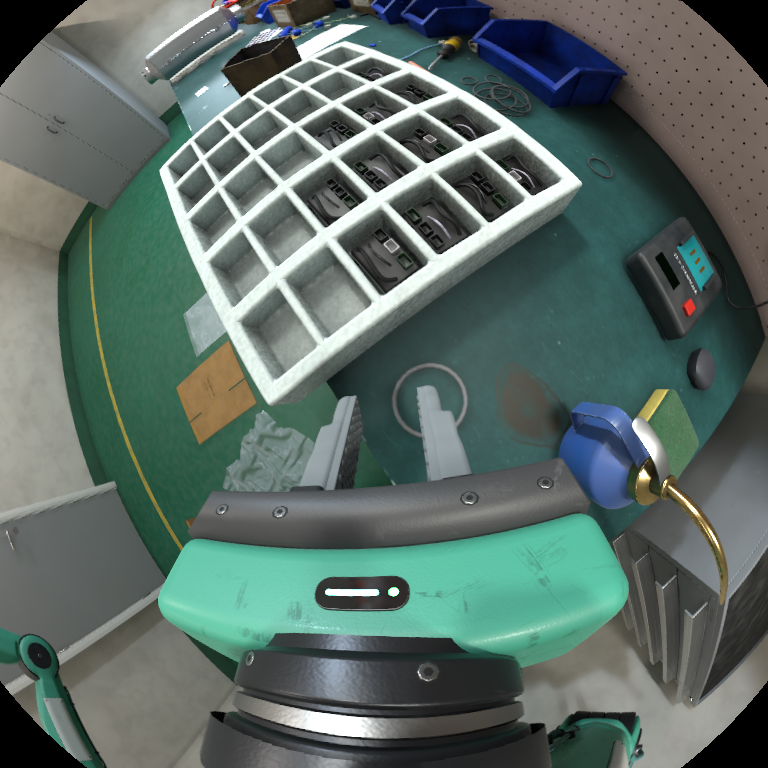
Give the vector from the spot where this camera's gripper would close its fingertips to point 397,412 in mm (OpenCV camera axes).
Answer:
(10, 14, 112)

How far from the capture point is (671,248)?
0.632 feet

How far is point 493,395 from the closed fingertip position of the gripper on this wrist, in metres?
0.145

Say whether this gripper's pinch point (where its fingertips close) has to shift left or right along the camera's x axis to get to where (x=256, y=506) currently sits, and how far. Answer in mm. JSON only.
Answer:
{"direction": "left", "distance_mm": 40}

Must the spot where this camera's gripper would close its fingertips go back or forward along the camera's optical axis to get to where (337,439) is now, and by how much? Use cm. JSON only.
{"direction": "back", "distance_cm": 4.1}

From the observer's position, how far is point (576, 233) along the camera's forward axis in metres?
0.250

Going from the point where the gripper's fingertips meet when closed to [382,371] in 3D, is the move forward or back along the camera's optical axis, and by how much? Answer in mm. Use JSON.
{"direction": "forward", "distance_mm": 119}

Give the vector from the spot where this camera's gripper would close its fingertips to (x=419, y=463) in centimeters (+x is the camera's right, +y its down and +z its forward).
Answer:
(3.2, 6.5, 11.4)

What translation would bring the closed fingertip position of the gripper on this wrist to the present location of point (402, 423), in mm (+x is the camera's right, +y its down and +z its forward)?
(15, 25, 111)

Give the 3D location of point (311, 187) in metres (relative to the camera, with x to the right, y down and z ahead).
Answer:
(-0.075, -0.203, 0.249)

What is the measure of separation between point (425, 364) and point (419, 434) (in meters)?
0.066

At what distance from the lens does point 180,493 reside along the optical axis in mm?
1319

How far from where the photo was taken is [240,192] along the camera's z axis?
273 mm

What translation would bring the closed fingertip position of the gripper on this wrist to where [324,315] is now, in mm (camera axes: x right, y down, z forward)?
(-59, -77, 101)

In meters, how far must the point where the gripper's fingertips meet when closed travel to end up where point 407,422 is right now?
0.120

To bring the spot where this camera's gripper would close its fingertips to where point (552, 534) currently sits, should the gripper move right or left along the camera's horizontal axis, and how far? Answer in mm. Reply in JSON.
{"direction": "right", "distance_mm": 33}

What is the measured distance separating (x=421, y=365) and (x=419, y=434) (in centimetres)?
6.5

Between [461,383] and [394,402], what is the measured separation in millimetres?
66

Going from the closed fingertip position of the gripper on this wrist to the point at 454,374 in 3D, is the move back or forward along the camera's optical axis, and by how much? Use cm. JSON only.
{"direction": "forward", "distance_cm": 10.4}

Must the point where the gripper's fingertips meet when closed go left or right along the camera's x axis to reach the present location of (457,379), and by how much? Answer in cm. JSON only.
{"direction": "right", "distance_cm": 6.6}
